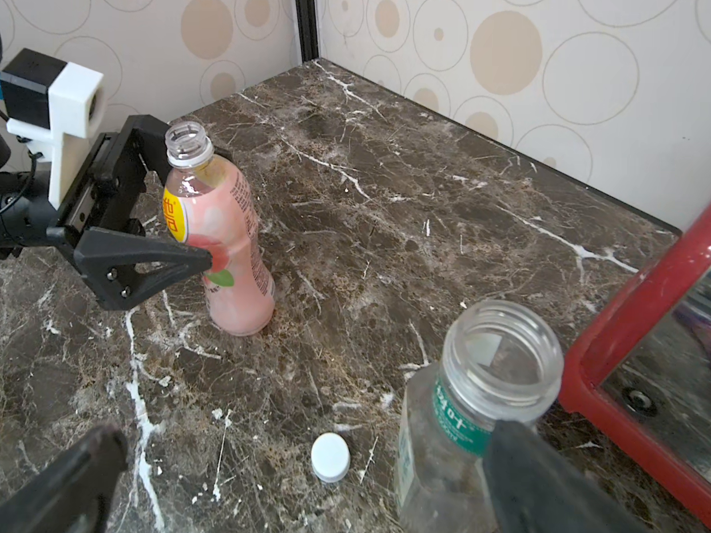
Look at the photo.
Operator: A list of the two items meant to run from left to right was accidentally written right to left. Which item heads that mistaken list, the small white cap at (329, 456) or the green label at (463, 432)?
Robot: the green label
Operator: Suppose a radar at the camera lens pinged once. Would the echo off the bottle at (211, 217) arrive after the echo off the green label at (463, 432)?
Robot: yes
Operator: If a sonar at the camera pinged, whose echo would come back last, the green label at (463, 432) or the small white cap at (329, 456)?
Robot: the small white cap
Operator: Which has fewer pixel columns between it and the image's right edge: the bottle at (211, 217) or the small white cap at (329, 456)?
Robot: the small white cap
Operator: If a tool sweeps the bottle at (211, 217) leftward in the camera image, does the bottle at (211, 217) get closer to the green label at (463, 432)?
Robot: no
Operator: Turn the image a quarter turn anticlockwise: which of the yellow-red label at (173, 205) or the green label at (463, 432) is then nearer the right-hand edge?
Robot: the green label
